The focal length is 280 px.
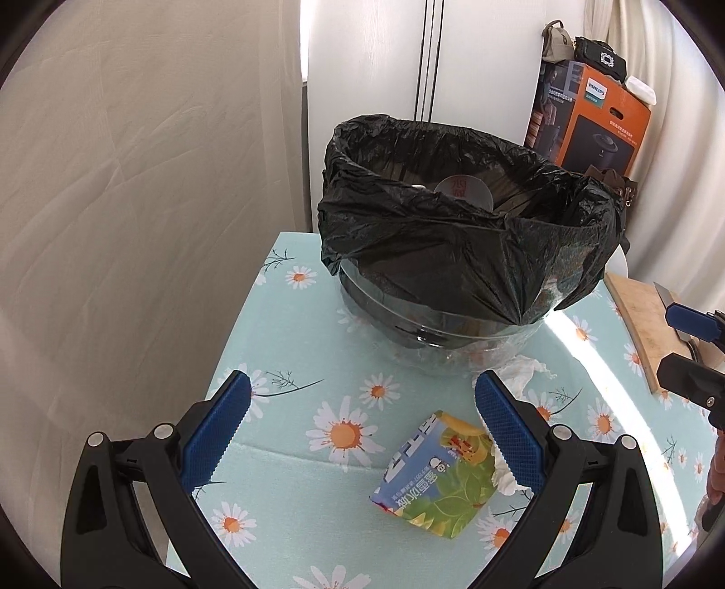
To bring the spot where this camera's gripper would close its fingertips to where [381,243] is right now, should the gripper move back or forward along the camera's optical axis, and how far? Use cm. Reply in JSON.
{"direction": "forward", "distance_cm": 2.4}

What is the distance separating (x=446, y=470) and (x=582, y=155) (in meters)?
1.20

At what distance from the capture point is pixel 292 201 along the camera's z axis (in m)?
1.06

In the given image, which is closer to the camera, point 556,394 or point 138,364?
point 556,394

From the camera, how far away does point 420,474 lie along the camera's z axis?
0.16 metres

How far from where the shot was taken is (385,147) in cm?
27.6

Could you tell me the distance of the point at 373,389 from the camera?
251mm

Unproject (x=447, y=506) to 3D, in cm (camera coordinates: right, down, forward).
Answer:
(5.9, 14.7, 14.5)

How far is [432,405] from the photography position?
0.792ft

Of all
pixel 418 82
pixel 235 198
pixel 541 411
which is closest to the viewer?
pixel 541 411

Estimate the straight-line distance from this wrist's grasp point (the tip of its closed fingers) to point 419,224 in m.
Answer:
0.07

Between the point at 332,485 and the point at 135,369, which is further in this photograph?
the point at 135,369

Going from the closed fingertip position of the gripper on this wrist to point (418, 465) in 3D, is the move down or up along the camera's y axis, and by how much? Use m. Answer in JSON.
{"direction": "down", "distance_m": 0.085}

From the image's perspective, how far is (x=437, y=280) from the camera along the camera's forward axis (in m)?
0.14

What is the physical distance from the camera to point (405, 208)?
135 mm

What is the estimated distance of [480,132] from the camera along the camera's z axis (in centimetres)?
27.0

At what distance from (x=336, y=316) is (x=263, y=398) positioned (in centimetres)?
12.1

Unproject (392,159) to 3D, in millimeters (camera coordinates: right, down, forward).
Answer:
(35, -156, 295)

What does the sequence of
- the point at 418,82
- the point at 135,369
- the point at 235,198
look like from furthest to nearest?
the point at 418,82 → the point at 235,198 → the point at 135,369

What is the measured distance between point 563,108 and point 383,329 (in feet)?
3.74

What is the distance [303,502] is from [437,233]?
218mm

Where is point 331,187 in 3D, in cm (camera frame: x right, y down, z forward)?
(-2.1, -7.2, 17.9)

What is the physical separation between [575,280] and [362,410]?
20.4 centimetres

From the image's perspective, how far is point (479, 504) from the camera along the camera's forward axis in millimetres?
149

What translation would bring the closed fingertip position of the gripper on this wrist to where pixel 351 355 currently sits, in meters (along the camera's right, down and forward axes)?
(-0.010, 0.027, 0.145)

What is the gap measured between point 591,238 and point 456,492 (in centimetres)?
19.2

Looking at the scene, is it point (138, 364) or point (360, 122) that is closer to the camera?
point (360, 122)
